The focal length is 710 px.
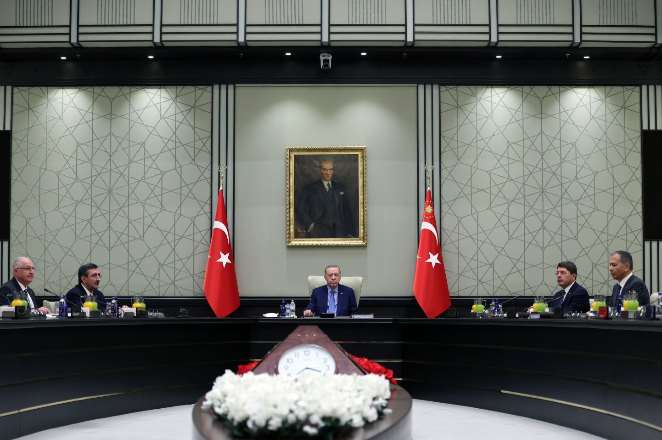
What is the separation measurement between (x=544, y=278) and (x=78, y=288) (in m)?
4.91

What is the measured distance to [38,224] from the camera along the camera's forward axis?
316 inches

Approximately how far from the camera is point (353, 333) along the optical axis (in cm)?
658

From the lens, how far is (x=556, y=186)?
8019 millimetres

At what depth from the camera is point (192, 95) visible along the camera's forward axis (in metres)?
8.12

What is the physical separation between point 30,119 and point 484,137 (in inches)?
205

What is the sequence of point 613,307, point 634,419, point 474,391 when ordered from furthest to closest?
point 474,391 → point 613,307 → point 634,419

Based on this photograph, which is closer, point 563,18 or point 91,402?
point 91,402

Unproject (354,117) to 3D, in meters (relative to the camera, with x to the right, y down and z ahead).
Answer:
(0.27, -1.18, 8.14)

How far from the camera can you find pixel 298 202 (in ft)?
26.4

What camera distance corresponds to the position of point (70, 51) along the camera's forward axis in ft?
25.7

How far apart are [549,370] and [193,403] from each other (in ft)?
9.88

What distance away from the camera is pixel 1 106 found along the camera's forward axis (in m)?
8.12

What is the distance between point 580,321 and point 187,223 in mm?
4690

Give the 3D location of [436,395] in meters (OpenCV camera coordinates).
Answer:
(0.95, 1.56, 6.36)

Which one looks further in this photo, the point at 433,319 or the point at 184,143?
the point at 184,143

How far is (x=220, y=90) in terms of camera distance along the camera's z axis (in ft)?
26.6

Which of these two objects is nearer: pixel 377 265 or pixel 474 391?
pixel 474 391

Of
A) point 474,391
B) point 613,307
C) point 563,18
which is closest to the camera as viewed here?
point 613,307

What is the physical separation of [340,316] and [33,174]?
3941 millimetres

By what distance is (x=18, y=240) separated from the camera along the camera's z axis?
8012mm

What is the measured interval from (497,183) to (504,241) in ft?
2.15

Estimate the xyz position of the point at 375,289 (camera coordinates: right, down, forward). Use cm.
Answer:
(50, 78, 798)
